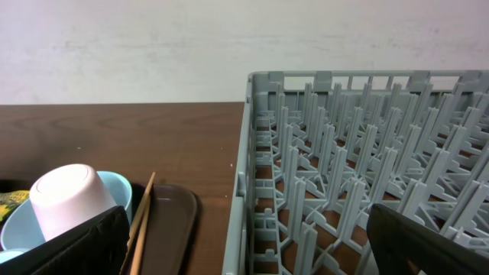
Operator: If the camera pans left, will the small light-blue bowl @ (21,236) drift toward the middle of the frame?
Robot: yes
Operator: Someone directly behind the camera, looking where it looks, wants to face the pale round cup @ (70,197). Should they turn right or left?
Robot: left
